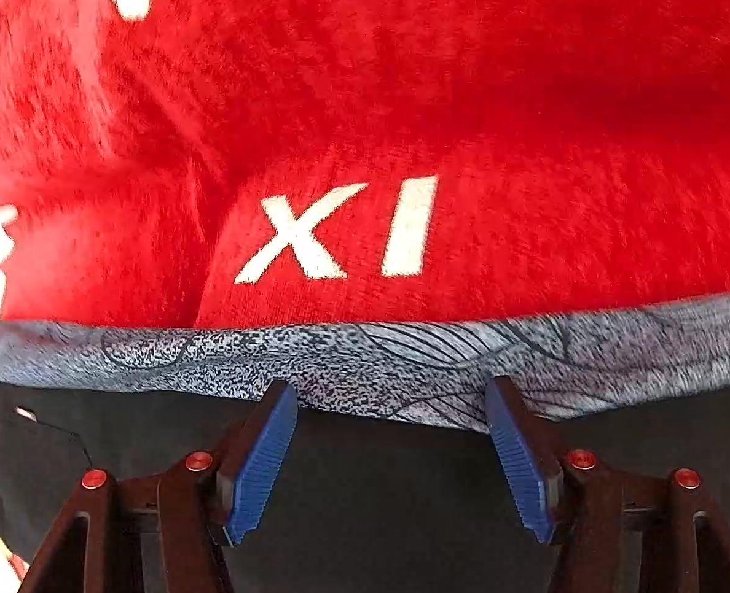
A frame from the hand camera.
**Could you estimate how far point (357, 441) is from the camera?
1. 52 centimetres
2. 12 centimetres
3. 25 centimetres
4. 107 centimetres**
2.

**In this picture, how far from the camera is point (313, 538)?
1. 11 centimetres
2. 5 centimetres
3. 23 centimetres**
1.

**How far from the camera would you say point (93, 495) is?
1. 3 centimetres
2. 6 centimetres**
2.

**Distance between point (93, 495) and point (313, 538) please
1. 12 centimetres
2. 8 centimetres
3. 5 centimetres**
2.

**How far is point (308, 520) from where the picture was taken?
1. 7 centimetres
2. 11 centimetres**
2.

